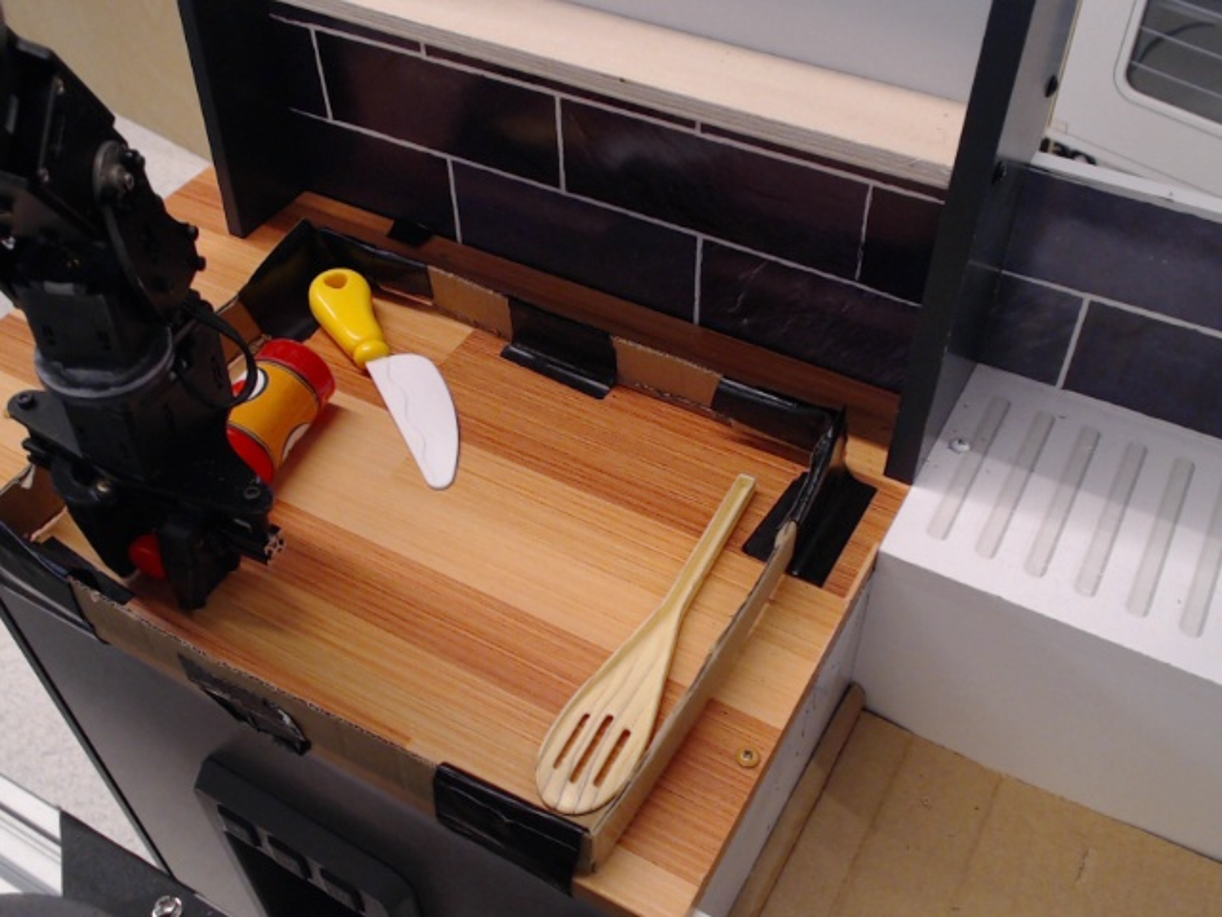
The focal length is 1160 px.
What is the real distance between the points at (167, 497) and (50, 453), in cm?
4.7
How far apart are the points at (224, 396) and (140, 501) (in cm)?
4.7
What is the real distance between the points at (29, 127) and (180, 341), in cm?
10.2
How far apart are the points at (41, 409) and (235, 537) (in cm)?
8.1
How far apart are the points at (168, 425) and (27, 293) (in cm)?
6.4
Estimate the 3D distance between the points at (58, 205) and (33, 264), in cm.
5.4
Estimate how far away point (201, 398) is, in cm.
38.2
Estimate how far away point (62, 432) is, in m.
0.39
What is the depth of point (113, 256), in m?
0.33
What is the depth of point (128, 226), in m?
0.31
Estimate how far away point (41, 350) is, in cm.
33.7
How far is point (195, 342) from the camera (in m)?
0.37
